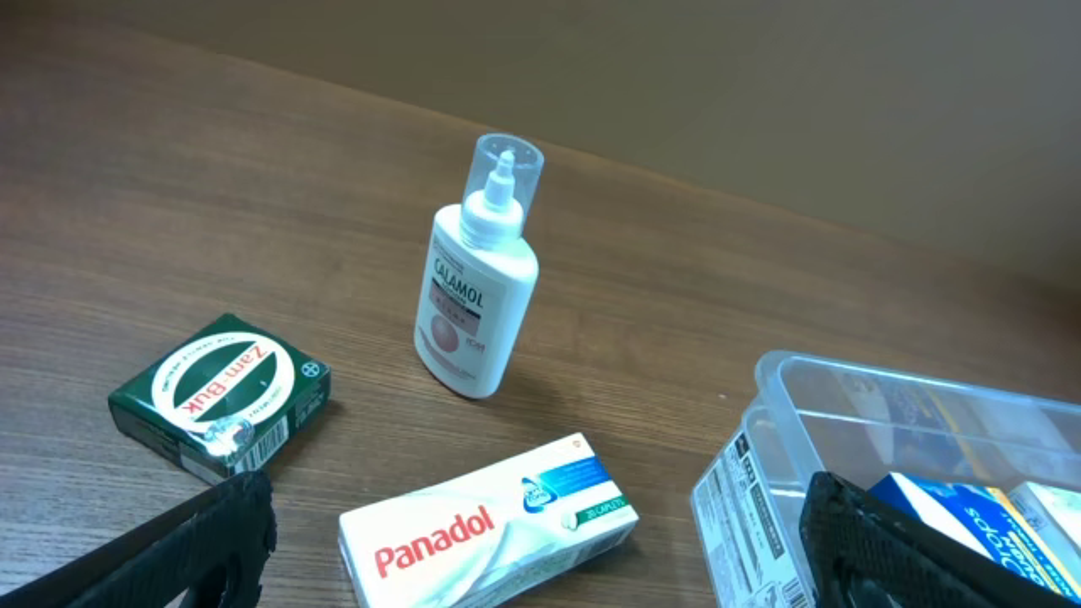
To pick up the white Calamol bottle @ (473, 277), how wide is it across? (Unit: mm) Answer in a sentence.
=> The width of the white Calamol bottle @ (473, 277) is 56 mm.
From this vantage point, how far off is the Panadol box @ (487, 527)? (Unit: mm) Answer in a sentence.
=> The scene depth at the Panadol box @ (487, 527) is 219 mm.
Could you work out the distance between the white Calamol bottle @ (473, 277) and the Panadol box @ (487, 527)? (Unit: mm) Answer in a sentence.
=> The segment joining the white Calamol bottle @ (473, 277) and the Panadol box @ (487, 527) has a length of 108 mm.
